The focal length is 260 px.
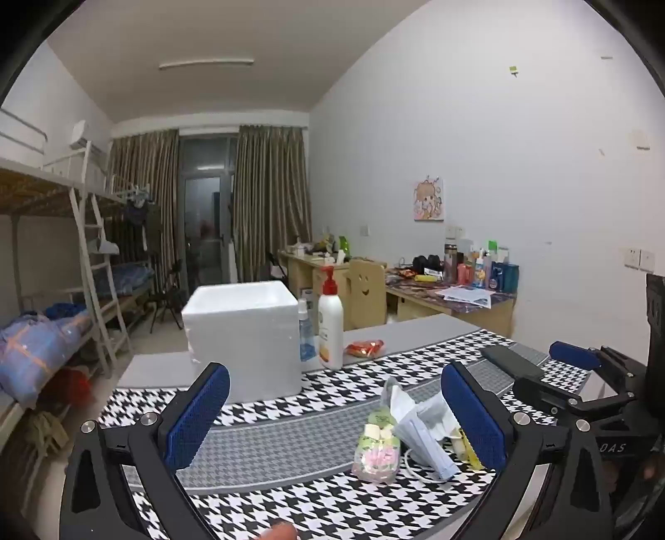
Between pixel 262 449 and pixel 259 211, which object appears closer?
pixel 262 449

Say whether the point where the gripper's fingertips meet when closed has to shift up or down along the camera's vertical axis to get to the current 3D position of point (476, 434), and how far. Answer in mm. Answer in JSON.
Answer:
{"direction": "down", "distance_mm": 18}

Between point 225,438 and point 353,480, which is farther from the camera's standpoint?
point 225,438

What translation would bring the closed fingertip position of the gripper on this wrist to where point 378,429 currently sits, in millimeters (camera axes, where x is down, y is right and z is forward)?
(140, 55, 153)

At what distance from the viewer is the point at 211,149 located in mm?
3285

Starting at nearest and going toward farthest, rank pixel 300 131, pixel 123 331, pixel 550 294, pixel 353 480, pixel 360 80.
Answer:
pixel 353 480 < pixel 550 294 < pixel 123 331 < pixel 360 80 < pixel 300 131

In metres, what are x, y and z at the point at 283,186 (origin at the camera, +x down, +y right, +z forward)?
(-1.600, -0.799, 3.718)

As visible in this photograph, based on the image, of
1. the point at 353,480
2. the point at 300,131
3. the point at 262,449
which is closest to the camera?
the point at 353,480

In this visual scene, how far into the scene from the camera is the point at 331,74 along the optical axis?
2504 mm

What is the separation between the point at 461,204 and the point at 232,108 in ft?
12.454

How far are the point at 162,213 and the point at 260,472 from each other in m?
3.915

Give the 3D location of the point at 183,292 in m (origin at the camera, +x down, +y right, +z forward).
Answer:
(0.041, -2.049, 3.058)

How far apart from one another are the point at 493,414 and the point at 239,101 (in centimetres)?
436.9

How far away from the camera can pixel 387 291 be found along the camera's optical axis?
1249 millimetres

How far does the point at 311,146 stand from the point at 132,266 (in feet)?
10.774

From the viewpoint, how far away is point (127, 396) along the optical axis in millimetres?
324

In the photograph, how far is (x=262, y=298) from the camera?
415 mm

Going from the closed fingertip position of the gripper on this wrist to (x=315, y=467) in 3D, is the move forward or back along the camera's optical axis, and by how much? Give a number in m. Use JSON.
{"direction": "forward", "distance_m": 0.123}

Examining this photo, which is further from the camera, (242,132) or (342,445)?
(242,132)

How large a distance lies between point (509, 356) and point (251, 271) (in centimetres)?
367.5

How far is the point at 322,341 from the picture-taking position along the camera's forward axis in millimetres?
495

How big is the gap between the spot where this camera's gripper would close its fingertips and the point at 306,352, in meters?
0.410

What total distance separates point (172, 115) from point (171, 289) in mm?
2789

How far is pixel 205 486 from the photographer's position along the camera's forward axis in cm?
20.0

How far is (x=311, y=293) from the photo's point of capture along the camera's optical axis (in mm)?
2785

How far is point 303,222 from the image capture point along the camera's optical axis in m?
3.934

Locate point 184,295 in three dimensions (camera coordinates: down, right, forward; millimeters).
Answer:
(93, -2075, 3107)
